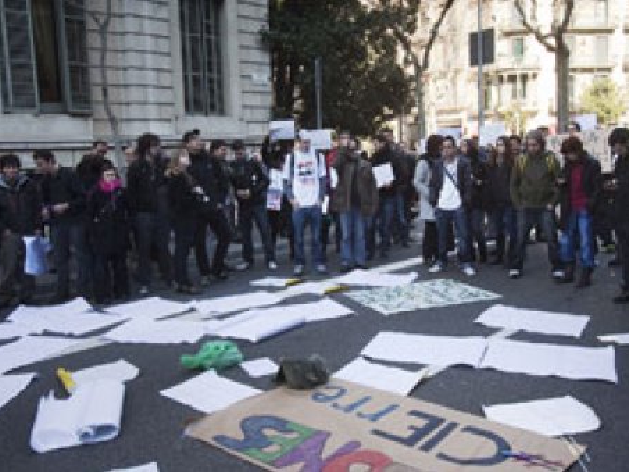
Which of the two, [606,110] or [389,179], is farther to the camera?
[606,110]

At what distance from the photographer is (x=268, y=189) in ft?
32.7

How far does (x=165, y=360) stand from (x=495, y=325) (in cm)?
303

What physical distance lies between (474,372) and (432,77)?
206ft

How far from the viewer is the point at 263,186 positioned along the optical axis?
386 inches

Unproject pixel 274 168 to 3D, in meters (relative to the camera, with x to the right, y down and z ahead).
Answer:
(-0.64, -1.07, 10.18)

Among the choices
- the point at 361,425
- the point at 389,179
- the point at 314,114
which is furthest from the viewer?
the point at 314,114

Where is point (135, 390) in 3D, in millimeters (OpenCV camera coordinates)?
(-1301, 1126, 4682)

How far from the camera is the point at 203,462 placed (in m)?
3.51

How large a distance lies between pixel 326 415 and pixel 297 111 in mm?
19667

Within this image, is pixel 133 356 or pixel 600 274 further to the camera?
pixel 600 274

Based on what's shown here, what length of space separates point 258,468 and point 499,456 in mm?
1274

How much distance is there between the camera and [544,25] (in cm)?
5978

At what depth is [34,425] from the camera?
411cm

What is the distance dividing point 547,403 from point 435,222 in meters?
5.41

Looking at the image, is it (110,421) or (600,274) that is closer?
(110,421)

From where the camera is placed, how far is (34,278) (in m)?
8.14

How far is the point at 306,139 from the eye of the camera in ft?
30.0

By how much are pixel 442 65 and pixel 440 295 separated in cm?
6067

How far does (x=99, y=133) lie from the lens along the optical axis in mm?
15068

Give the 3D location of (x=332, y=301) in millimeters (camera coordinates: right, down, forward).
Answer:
(203, 734, 7076)

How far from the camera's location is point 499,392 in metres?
4.31

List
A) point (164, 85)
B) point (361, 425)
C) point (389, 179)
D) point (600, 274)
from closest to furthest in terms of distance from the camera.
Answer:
point (361, 425) → point (600, 274) → point (389, 179) → point (164, 85)
